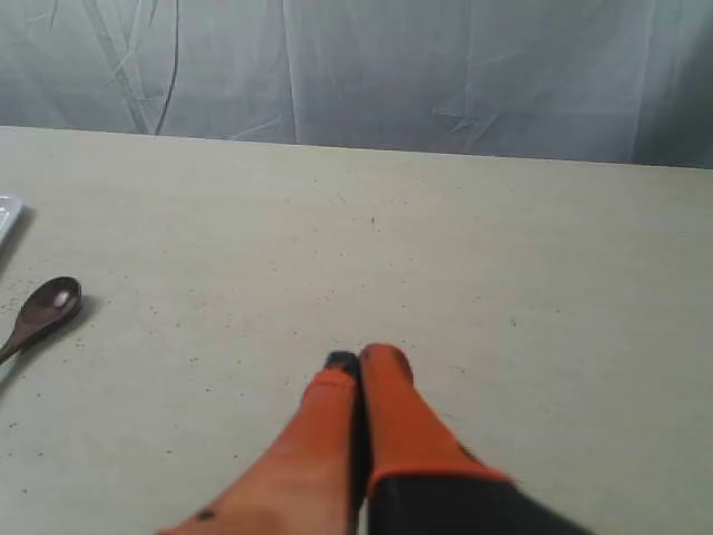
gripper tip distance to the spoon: 37.1 cm
